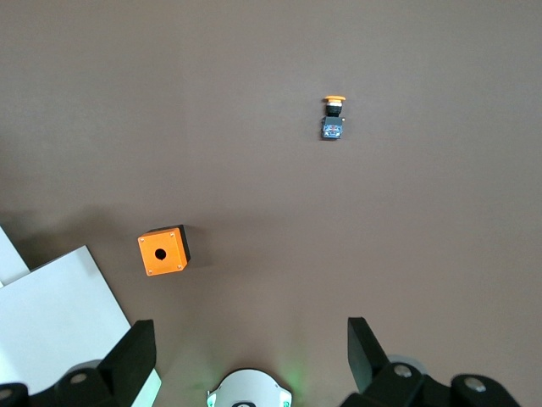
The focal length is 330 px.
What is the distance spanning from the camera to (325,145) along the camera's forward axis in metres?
0.643

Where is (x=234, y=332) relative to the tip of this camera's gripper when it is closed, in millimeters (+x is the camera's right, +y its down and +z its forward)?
(-73, 218, 547)

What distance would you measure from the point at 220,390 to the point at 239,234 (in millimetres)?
351

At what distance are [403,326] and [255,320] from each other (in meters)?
0.321

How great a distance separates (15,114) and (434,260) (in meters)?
0.895

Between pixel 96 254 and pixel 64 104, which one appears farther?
pixel 96 254

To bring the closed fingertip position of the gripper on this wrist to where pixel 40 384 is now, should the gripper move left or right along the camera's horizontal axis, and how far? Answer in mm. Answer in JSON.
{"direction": "left", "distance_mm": 306}

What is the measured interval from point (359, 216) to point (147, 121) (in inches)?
18.15

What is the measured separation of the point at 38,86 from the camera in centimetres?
62.9

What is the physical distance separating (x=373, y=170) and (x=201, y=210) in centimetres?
35.4

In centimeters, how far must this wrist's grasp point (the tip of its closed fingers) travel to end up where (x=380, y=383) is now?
7.8

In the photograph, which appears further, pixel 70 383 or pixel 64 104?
pixel 64 104

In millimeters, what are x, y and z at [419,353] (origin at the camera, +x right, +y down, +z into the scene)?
(324, 327, 717)

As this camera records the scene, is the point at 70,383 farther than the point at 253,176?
No

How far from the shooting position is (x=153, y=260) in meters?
0.620

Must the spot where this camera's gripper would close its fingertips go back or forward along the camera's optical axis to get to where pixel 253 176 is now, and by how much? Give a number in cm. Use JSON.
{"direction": "forward", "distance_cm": 49.1}

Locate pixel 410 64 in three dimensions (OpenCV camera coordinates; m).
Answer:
(0.260, -0.265, 0.616)

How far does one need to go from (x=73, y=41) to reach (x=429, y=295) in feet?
2.870

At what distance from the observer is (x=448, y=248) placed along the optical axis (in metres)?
0.677

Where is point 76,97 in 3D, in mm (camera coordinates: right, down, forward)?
(-382, -208, 632)

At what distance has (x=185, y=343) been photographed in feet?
2.349

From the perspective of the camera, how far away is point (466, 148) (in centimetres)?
64.2

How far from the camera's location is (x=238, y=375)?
0.718 m

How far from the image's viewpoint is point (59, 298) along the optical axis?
0.546 meters

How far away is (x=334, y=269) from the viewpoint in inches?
27.00
